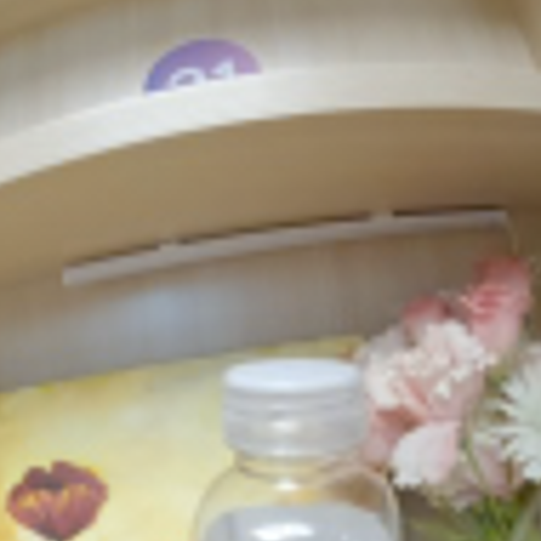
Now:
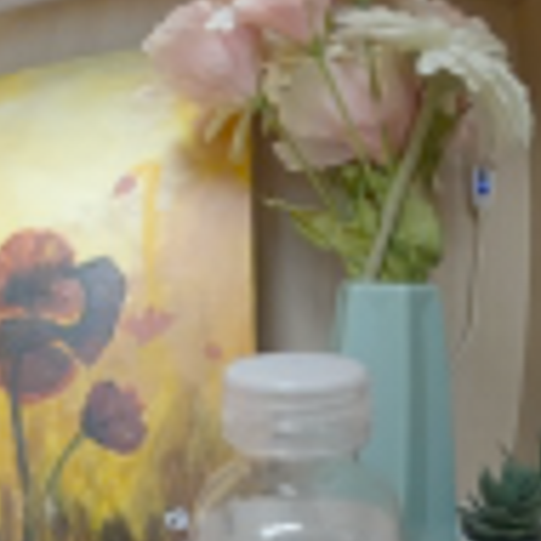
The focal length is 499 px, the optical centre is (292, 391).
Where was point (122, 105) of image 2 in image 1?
hidden
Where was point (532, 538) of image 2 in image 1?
out of view
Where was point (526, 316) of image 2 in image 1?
out of view
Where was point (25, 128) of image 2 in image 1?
[163, 441]
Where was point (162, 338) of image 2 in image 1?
out of view
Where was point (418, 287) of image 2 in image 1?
out of view
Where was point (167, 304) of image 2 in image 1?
out of view
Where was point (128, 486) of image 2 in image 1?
out of view
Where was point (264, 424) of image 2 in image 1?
moved
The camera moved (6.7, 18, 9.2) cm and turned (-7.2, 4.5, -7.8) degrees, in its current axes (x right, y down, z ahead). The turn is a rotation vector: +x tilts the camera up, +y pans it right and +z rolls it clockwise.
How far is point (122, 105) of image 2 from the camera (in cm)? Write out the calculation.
Same point in image 1: hidden, so can't triangulate
Depth by eye ≈ 31.1 cm
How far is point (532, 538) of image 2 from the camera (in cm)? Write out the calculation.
Same point in image 1: out of view, so can't triangulate
Depth by eye ≈ 26.6 cm
